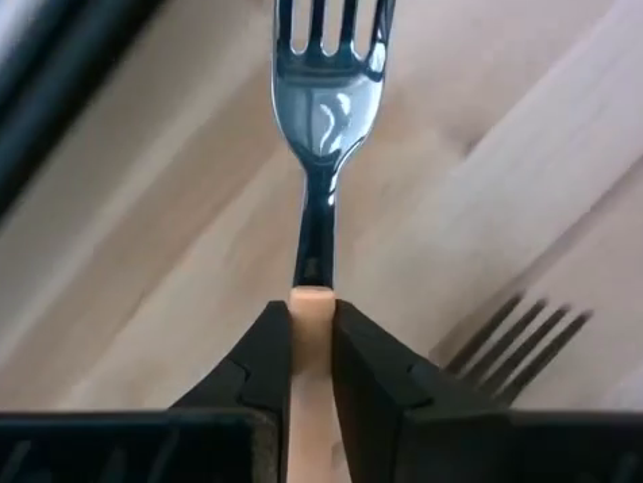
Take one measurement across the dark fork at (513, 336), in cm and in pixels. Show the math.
Actual size: about 2.4 cm
Opposite edges: (492, 316), (545, 367)
Size in pixels = sqrt((545 - 492)^2 + (367 - 316)^2) = 74 px
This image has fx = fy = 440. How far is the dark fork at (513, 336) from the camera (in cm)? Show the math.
Distance = focal length * actual size / size in pixels = 440 * 2.4 / 74 = 14.3 cm
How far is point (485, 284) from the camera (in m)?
0.14
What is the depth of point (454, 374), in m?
0.14
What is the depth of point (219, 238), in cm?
13.8
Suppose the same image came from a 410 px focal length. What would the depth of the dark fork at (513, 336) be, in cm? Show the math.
Distance = focal length * actual size / size in pixels = 410 * 2.4 / 74 = 13.3 cm
